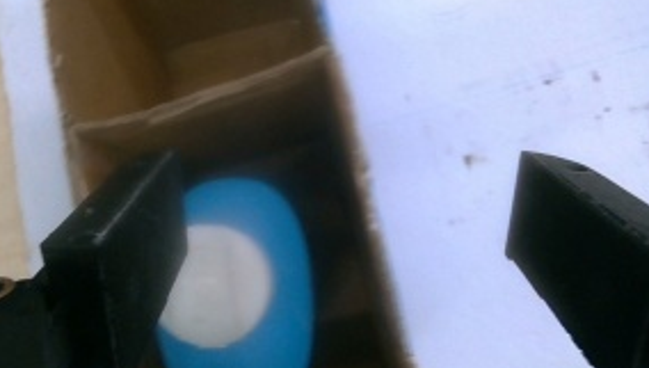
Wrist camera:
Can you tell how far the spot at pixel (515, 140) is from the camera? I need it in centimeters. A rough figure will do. 33 centimeters.
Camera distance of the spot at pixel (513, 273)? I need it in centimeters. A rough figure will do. 32 centimeters.
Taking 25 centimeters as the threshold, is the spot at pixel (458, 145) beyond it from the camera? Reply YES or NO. YES.
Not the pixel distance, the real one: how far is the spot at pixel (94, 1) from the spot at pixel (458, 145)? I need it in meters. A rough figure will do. 0.23 meters.
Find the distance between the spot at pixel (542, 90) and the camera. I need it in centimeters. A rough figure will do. 33 centimeters.
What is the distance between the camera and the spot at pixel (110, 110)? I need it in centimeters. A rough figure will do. 21 centimeters.
